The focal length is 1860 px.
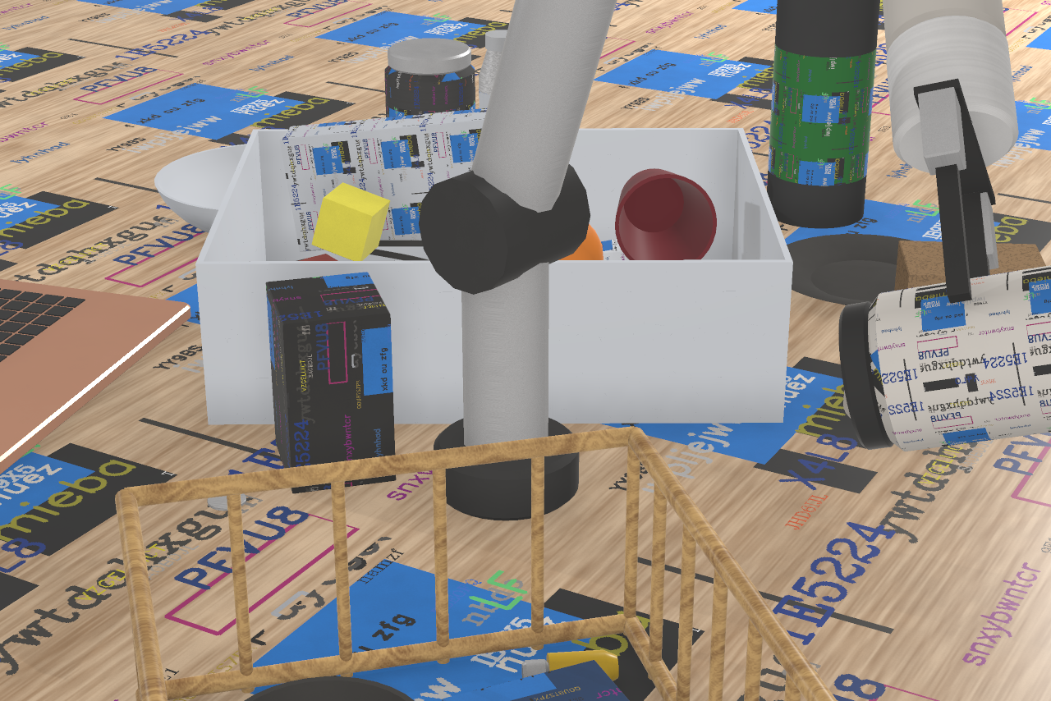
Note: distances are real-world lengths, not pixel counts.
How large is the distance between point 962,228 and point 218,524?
0.506m

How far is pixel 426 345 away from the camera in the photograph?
1270 millimetres

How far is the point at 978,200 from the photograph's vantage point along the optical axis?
1.026 meters

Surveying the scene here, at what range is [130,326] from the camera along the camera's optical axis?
4.661 feet

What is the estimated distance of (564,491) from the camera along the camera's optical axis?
1.177m

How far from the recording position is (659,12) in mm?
2366

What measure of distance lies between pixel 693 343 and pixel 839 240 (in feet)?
1.183

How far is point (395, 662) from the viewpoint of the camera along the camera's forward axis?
1.013m

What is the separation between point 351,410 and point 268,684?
23.8cm

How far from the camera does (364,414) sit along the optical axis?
3.910 feet

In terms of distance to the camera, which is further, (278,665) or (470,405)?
(470,405)

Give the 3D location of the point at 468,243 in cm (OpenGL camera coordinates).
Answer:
(-3.4, 6.4, -110.4)

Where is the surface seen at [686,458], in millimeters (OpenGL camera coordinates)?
(108, -72, -1246)

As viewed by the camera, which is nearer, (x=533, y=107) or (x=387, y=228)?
(x=533, y=107)

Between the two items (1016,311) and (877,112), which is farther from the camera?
(877,112)

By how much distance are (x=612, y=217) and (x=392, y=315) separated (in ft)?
1.116

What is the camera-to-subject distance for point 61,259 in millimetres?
1581
